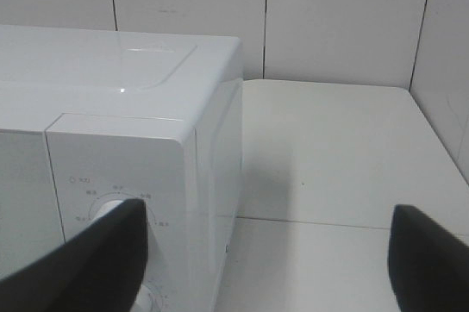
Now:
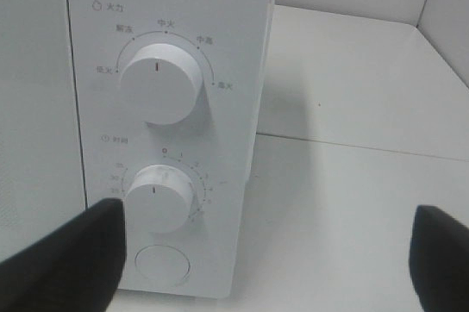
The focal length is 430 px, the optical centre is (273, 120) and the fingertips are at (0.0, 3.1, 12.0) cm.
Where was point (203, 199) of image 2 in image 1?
[161, 304]
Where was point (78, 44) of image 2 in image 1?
[62, 203]
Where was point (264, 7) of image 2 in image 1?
[182, 172]
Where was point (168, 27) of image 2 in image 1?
[120, 189]
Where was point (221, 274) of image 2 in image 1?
out of view
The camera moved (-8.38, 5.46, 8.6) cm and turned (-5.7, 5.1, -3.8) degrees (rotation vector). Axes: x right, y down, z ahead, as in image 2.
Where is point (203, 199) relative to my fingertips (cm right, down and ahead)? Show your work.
In image 1: (161, 304)
Lens distortion: small
Without the rotation = (161, 304) rotated by (5.7, -5.1, 3.8) degrees = (113, 251)
Disparity in x = 113 - 203 = -90 px
Pixels from centre = 113 - 273 = -160 px
Depth = (focal length * move right - pixels from centre * move ahead) / disparity = (430 * (-8.38) - (-160) * 8.6) / (-90) = (-3603.4 - (-1376)) / (-90) = -2227.4 / (-90) = 24.7 cm
Right of the camera = (x - centre x) * depth / focal length = (203 - 273) * 24.7 / 430 = -4.0 cm
Down from the camera = (y - centre y) * depth / focal length = (199 - 120) * 24.7 / 430 = 4.5 cm
Offset = (right, down, depth) - fingertips = (-4.0, 4.5, 24.7) - (0.0, 3.1, 12.0) = (-4.0, 1.4, 12.7) cm
If I closed now, would that point be between the fingertips? no
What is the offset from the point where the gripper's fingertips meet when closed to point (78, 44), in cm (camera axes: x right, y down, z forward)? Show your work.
In image 1: (62, 203)
Lens distortion: small
Without the rotation = (62, 203) rotated by (5.7, -5.1, 3.8) degrees = (11, 146)
Disparity in y = 146 - 44 = 102 px
Pixels from centre = 146 - 120 = 26 px
Depth = (focal length * move down - pixels from centre * move ahead) / disparity = (430 * 5.46 - 26 * 8.6) / 102 = (2347.8 - 223.6) / 102 = 2124.2 / 102 = 20.8 cm
Right of the camera = (x - centre x) * depth / focal length = (78 - 273) * 20.8 / 430 = -9.4 cm
Down from the camera = (y - centre y) * depth / focal length = (44 - 120) * 20.8 / 430 = -3.7 cm
Offset = (right, down, depth) - fingertips = (-9.4, -3.7, 20.8) - (0.0, 3.1, 12.0) = (-9.4, -6.8, 8.8) cm
If I closed now, would that point be between the fingertips? no
